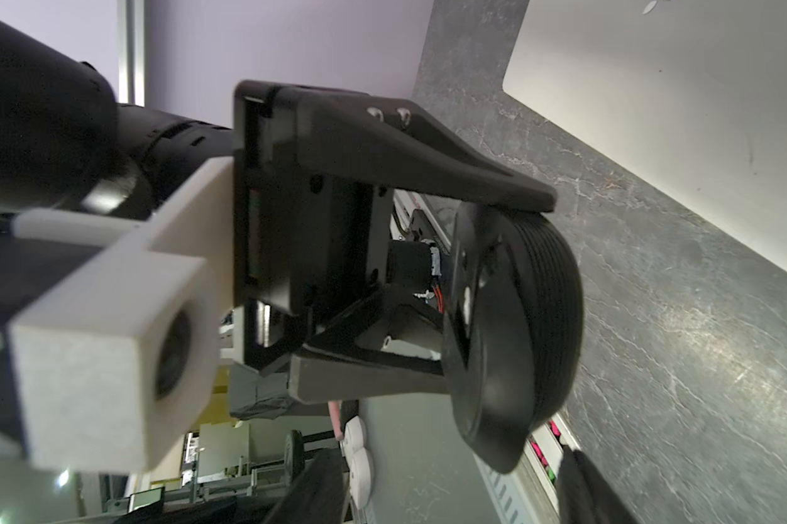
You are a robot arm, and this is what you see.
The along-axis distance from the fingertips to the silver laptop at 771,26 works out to 16 centimeters.
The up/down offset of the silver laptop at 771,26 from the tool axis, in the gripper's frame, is 8 centimeters up.
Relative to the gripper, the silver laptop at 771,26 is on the right.
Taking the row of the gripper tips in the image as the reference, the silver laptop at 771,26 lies above it.
